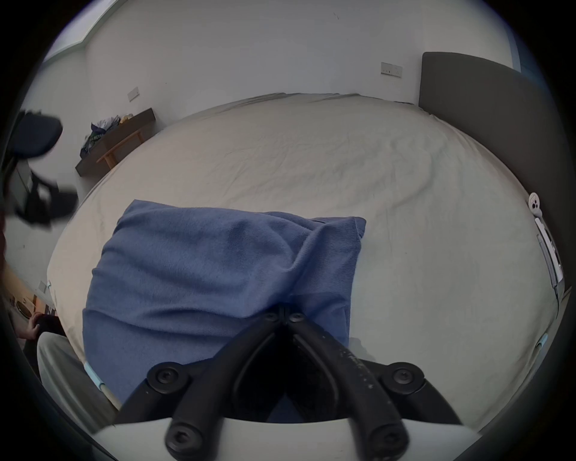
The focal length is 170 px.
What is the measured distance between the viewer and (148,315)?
103 mm

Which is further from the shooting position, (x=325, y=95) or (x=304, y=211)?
(x=325, y=95)

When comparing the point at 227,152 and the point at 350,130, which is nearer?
the point at 227,152

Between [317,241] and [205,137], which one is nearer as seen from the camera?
[317,241]

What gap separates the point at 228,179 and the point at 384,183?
0.227 meters

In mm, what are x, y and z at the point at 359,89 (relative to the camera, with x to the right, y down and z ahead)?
(520, -1026, 884)

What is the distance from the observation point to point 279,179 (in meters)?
0.225

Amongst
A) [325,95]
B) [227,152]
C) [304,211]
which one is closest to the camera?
[304,211]

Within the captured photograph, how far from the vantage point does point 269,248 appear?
0.115m

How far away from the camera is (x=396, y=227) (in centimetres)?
15.6

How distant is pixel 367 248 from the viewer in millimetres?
147

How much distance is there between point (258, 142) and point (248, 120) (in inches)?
10.31

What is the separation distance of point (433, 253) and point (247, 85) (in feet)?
4.665

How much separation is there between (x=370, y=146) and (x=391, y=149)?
1.82 inches

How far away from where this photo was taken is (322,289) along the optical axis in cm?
10.2

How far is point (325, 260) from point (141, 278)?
16.1cm

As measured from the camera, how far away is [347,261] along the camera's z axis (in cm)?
11.0

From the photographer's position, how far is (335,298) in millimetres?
102

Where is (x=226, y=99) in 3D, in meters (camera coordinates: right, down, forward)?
(-0.483, -1.018, 1.008)

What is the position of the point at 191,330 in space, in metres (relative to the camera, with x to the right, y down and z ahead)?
(-0.074, 0.075, 0.101)

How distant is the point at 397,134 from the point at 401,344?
0.458m

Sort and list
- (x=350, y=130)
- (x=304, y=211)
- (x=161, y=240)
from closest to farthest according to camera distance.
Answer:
(x=161, y=240), (x=304, y=211), (x=350, y=130)

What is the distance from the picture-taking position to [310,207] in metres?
0.184
